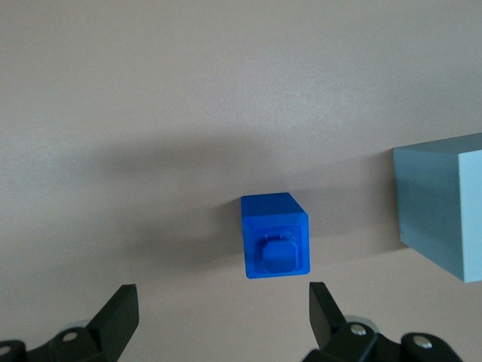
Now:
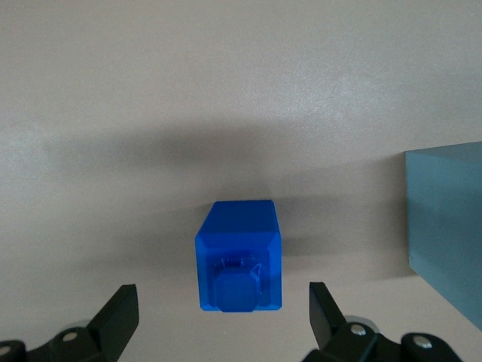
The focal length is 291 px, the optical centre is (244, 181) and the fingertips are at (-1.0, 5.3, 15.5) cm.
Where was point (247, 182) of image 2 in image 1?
[268, 178]
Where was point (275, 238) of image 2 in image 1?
[304, 217]
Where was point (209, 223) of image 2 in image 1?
[249, 210]
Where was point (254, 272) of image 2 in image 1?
[293, 241]
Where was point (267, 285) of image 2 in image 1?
[300, 253]
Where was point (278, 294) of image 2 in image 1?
[307, 260]
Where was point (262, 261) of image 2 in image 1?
[296, 234]
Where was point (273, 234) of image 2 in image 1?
[302, 214]
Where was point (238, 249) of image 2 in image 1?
[277, 226]
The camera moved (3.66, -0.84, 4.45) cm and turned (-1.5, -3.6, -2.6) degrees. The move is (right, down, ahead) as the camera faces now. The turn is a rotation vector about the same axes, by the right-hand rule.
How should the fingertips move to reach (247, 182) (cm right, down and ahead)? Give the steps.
In image 1: (268, 178)
Lens distortion: small
Corrected for the turn = (268, 178) rotated by (1.5, 3.6, 2.6) degrees = (287, 172)
Disparity in x = 287 - 247 = 40 px
Pixels from centre = 287 - 244 = 43 px
Depth = (focal length * move right - pixels from centre * move ahead) / disparity = (291 * 3.66 - 43 * 4.45) / 40 = (1065.06 - 191.35) / 40 = 873.71 / 40 = 21.8 cm
Right of the camera = (x - centre x) * depth / focal length = (247 - 244) * 21.8 / 291 = 0.2 cm
Down from the camera = (y - centre y) * depth / focal length = (182 - 181) * 21.8 / 291 = 0.1 cm
From the fingertips = (right, down, depth) - fingertips = (0.2, 0.1, 21.8) - (-1.0, 5.3, 15.5) = (1.2, -5.2, 6.3) cm
Between the fingers? no
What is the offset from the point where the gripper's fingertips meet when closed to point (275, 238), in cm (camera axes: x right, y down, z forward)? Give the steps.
In image 1: (304, 217)
Lens distortion: small
Corrected for the turn = (304, 217) rotated by (1.5, 3.6, 2.6) degrees = (322, 213)
Disparity in x = 322 - 275 = 47 px
Pixels from centre = 322 - 244 = 78 px
Depth = (focal length * move right - pixels from centre * move ahead) / disparity = (291 * 3.66 - 78 * 4.45) / 47 = (1065.06 - 347.1) / 47 = 717.96 / 47 = 15.3 cm
Right of the camera = (x - centre x) * depth / focal length = (275 - 244) * 15.3 / 291 = 1.6 cm
Down from the camera = (y - centre y) * depth / focal length = (238 - 181) * 15.3 / 291 = 3.0 cm
From the fingertips = (right, down, depth) - fingertips = (1.6, 3.0, 15.3) - (-1.0, 5.3, 15.5) = (2.6, -2.3, -0.2) cm
Between the fingers? no
